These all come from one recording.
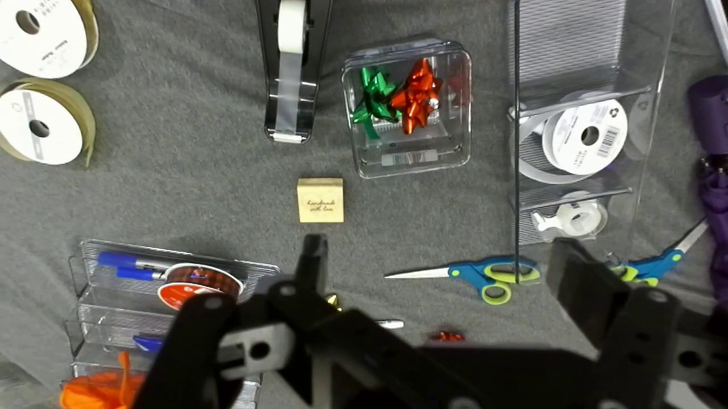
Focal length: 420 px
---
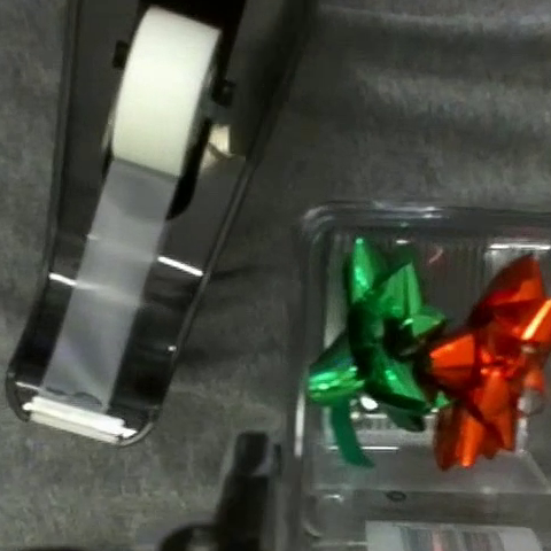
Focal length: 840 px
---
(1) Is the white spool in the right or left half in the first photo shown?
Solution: right
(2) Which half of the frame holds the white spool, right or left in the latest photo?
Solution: left
